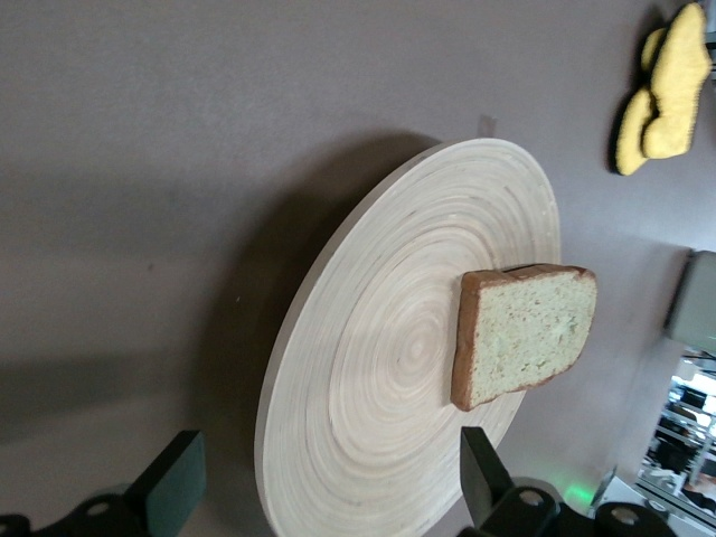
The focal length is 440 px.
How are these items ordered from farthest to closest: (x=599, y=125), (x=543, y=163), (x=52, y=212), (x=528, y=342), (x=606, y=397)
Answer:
(x=606, y=397) > (x=599, y=125) > (x=543, y=163) > (x=528, y=342) > (x=52, y=212)

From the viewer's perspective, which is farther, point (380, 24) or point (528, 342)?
point (528, 342)

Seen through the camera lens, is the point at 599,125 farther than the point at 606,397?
No

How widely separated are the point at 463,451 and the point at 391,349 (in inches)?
6.04

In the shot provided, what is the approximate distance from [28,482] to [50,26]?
0.547ft

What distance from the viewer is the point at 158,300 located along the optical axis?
0.608 ft

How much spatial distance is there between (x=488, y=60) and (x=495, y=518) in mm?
296

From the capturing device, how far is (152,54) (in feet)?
0.520

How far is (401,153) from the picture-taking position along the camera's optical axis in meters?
0.268

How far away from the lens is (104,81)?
151 millimetres

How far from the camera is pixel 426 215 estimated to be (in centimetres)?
26.3

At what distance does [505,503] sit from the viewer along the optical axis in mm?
103

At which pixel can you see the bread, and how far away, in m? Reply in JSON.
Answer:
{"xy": [525, 330], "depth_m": 0.353}

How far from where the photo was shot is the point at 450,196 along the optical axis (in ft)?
0.879

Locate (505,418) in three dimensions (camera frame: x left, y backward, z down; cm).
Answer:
(-13.3, -39.9, 13.5)

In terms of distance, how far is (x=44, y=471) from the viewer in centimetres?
17.2

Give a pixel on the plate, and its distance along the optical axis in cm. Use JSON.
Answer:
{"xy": [380, 380], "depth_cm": 29.5}

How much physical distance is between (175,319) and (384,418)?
175 millimetres

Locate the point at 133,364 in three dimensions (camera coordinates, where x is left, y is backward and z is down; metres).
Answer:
(0.098, -0.186, 0.039)
